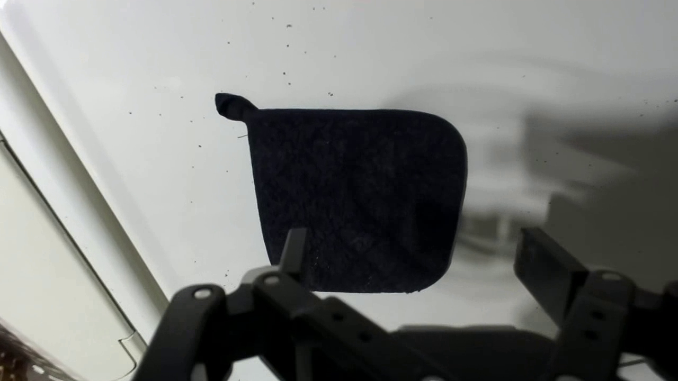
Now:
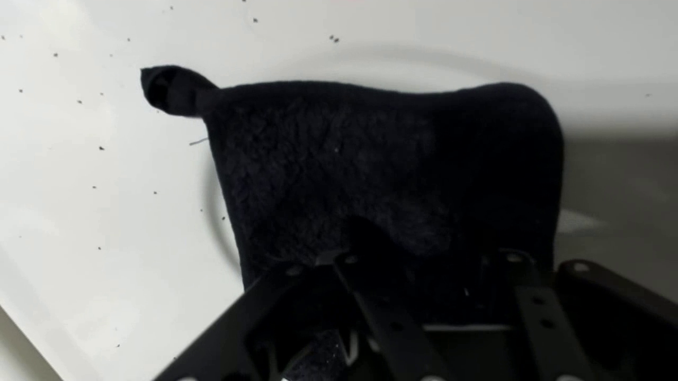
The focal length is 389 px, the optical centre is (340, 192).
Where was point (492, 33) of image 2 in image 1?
[413, 94]
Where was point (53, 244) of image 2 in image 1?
[164, 199]
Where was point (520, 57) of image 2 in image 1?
[428, 106]
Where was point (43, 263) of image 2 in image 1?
[156, 210]
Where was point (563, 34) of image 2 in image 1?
[450, 95]
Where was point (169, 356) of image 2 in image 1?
[225, 269]
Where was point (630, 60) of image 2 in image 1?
[486, 109]
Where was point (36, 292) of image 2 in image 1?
[149, 227]
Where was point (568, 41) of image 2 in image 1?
[453, 99]
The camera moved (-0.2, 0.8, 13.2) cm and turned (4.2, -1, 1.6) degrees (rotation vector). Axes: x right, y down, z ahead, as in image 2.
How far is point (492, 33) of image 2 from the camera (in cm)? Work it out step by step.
In image 1: (413, 94)
Lens distortion: small
Corrected for the turn = (413, 94) rotated by (-4.2, 1, -1.6) degrees = (417, 121)
Shift in y = 121 − 33 = 88 px
Pixels from centre = 121 − 192 = -71 px
Depth = (focal length × move down − pixels from centre × move ahead) ÷ shift = (389 × 0.8 − (-71) × 13.2) ÷ 88 = (311.2 − (-937.2)) ÷ 88 = 1248.4 ÷ 88 = 14.2 cm
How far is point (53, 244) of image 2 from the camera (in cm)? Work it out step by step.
In image 1: (164, 199)
Lens distortion: small
Corrected for the turn = (164, 199) rotated by (-4.2, 1, -1.6) degrees = (172, 232)
Shift in x = 172 − 53 = 119 px
Pixels from centre = 172 − 340 = -168 px
Depth = (focal length × move right − pixels from centre × move ahead) ÷ shift = (389 × (-0.2) − (-168) × 13.2) ÷ 119 = (-77.8 − (-2217.6)) ÷ 119 = 2139.8 ÷ 119 = 18.0 cm
